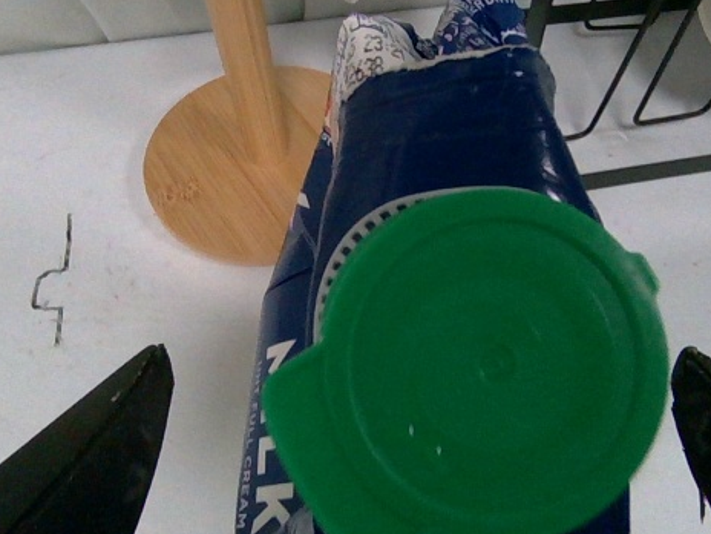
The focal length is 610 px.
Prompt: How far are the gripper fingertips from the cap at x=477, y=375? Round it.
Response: 0.05 metres

